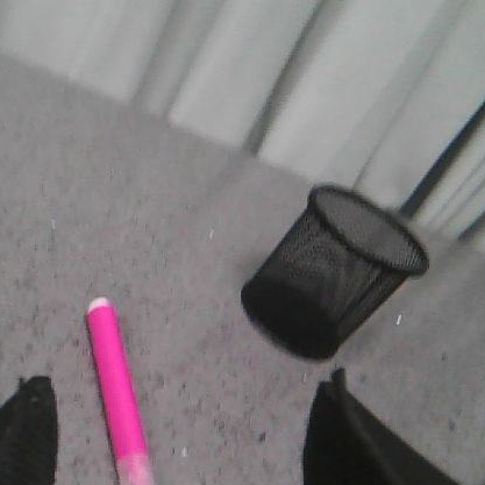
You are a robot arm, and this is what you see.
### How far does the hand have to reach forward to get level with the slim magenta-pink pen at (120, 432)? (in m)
That'd be 0.130 metres.

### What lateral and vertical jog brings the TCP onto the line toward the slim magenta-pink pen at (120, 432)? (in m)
0.030 metres to the left and 0.102 metres down.

